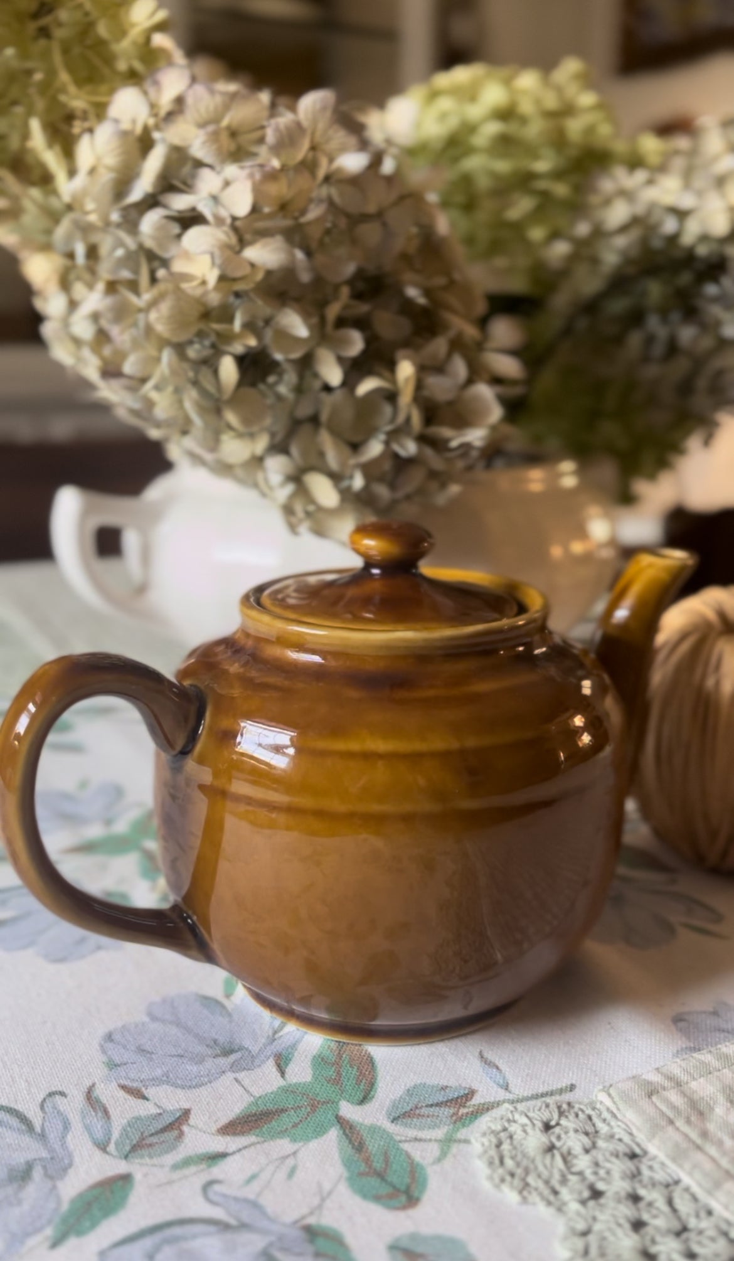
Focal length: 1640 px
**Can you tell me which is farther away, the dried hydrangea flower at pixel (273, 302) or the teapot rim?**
dried hydrangea flower

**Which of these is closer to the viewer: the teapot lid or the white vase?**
teapot lid

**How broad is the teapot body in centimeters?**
13.6

